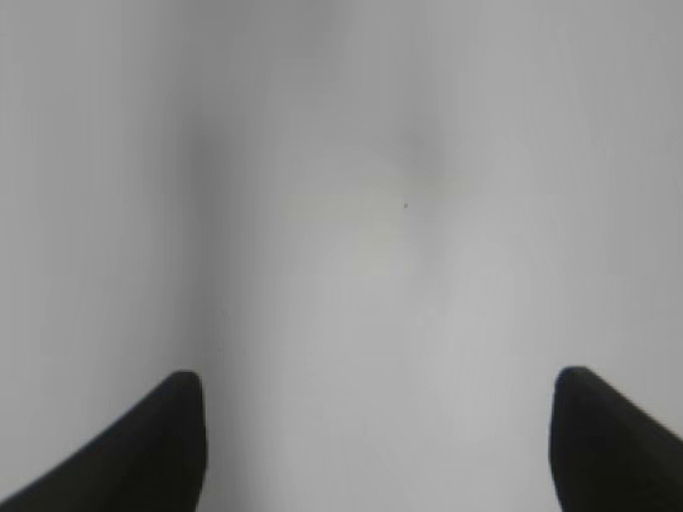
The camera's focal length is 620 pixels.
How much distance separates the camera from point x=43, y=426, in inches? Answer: 12.7 in
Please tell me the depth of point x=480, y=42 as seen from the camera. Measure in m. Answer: 0.263 m
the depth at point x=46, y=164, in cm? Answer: 31.3 cm
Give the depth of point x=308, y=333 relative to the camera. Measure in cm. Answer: 28.8 cm
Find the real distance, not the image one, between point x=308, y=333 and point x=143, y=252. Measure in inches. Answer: 3.5 in
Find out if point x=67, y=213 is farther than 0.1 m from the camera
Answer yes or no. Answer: yes
